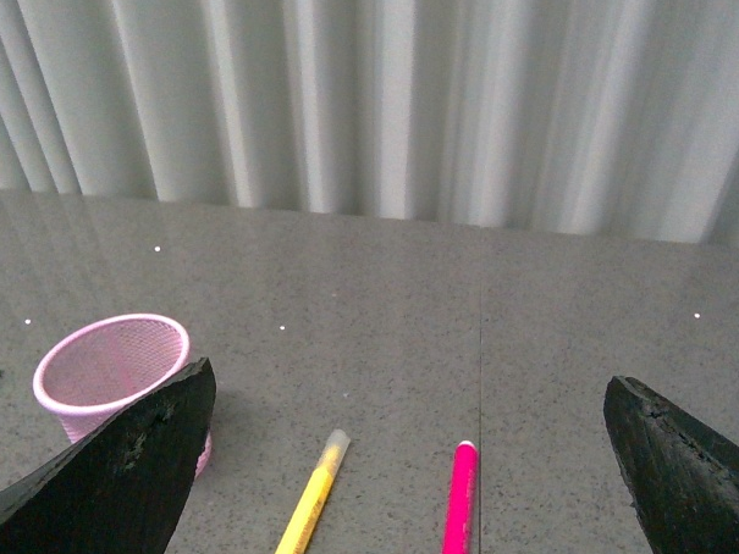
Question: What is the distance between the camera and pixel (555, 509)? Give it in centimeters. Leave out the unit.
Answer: 31.7

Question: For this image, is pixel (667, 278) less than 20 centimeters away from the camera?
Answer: no

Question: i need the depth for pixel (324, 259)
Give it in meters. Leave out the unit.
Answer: 0.602

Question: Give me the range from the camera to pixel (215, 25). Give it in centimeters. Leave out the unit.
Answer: 61.6

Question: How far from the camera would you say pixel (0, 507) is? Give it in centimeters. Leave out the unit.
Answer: 6.3

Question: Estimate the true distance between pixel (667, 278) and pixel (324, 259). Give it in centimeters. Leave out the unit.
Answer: 41.1

